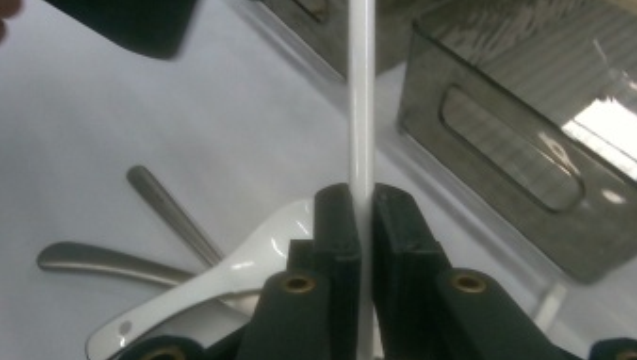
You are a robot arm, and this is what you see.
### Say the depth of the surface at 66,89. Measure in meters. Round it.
Roughly 0.30 meters.

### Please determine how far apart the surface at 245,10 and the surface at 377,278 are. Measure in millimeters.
Roughly 326 millimeters.

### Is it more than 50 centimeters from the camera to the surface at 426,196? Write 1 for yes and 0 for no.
0

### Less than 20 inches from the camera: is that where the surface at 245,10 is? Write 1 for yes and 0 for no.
1

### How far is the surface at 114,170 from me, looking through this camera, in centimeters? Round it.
Roughly 26 centimeters.

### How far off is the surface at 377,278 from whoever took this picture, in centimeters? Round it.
Roughly 8 centimeters.

